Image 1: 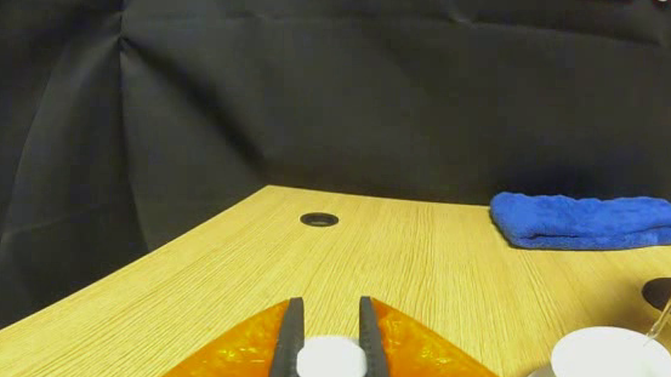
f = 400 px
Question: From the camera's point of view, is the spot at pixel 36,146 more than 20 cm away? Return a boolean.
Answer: true

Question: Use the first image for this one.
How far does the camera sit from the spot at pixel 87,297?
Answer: The camera sees the spot at pixel 87,297 at a depth of 28.8 cm.

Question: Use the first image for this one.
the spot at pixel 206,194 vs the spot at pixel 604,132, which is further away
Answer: Seen from the camera, of the spot at pixel 206,194 and the spot at pixel 604,132 the further one is the spot at pixel 206,194.

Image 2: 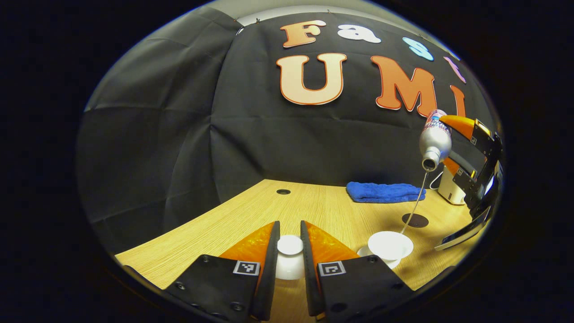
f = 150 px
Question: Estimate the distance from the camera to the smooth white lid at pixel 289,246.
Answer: The z-distance from the camera to the smooth white lid at pixel 289,246 is 10.1 cm.

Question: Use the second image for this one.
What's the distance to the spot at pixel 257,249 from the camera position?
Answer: In camera coordinates, the spot at pixel 257,249 has a depth of 9.0 cm.

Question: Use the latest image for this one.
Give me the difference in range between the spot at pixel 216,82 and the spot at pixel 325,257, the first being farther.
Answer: The extra depth of the spot at pixel 216,82 over the spot at pixel 325,257 is 47.1 cm.

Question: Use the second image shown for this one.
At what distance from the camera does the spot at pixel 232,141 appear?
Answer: The distance from the camera to the spot at pixel 232,141 is 65.0 cm.

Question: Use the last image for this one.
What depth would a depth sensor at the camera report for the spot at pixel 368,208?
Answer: The spot at pixel 368,208 has a depth from the camera of 41.1 cm.

